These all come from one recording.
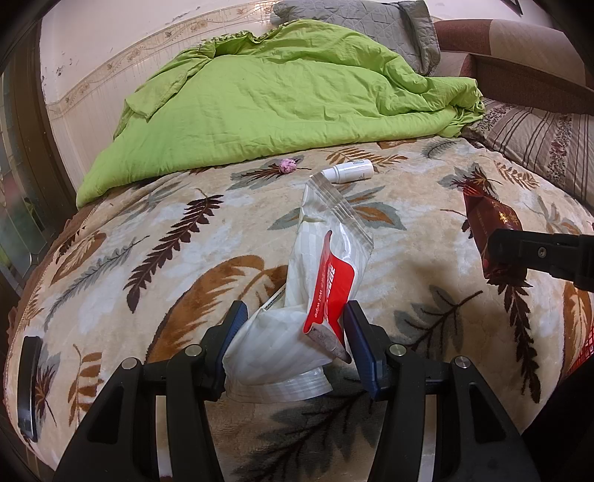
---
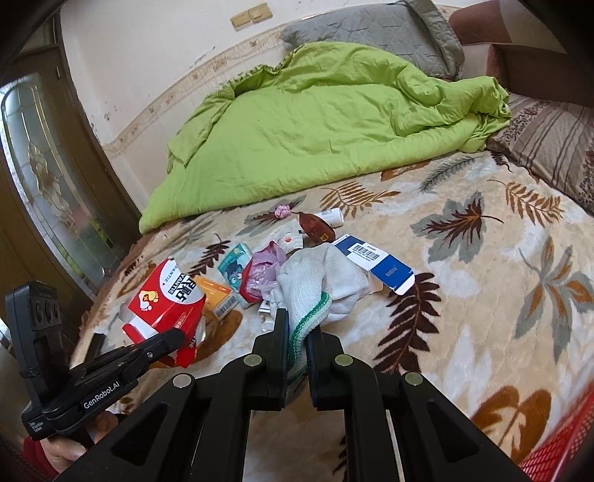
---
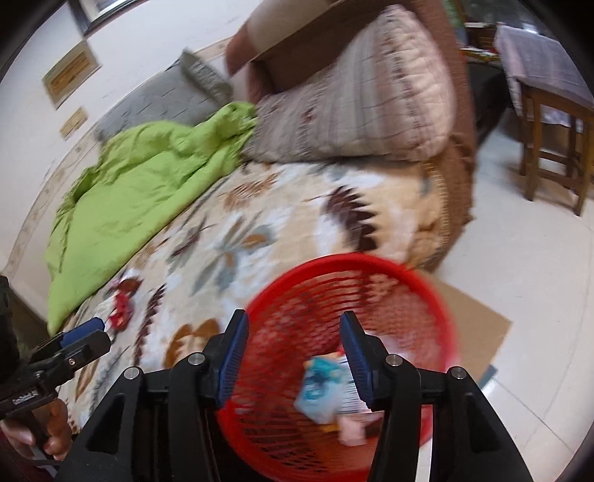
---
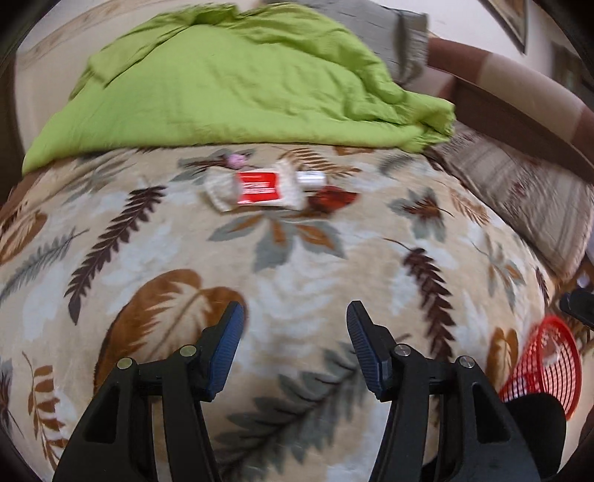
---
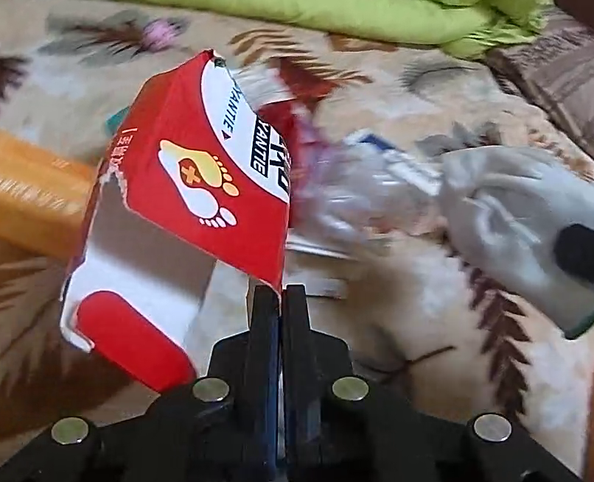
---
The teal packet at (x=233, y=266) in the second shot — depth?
About 30.2 centimeters
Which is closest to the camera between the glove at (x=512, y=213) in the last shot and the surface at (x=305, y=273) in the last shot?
The glove at (x=512, y=213) in the last shot
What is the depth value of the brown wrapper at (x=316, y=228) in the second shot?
About 31.6 centimeters
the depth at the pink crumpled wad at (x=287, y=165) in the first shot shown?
About 37.6 centimeters
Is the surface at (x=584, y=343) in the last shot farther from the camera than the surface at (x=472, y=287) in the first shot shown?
Yes
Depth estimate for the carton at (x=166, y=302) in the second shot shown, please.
About 18.5 centimeters
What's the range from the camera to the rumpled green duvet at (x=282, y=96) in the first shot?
About 49.0 centimeters
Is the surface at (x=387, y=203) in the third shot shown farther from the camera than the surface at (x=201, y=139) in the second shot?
No
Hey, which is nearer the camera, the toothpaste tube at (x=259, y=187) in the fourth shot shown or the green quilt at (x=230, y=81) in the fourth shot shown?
The toothpaste tube
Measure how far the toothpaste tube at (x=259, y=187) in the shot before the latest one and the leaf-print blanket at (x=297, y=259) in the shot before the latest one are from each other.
About 10.5 centimeters
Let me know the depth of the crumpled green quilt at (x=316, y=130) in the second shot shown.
About 54.6 centimeters
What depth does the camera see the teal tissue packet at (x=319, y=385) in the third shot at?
About 23.0 centimeters
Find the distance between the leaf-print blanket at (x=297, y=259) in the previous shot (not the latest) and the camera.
About 23.9 centimeters
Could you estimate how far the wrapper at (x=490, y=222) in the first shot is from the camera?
About 10.1 centimeters
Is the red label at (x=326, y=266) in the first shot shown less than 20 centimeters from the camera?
Yes
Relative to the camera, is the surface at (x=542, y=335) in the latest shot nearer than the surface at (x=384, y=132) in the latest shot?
Yes
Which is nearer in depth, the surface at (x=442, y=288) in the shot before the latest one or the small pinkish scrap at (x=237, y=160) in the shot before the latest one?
The surface at (x=442, y=288) in the shot before the latest one
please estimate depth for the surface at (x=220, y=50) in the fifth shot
About 41.2 centimeters
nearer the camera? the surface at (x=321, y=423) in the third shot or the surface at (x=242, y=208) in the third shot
The surface at (x=321, y=423) in the third shot
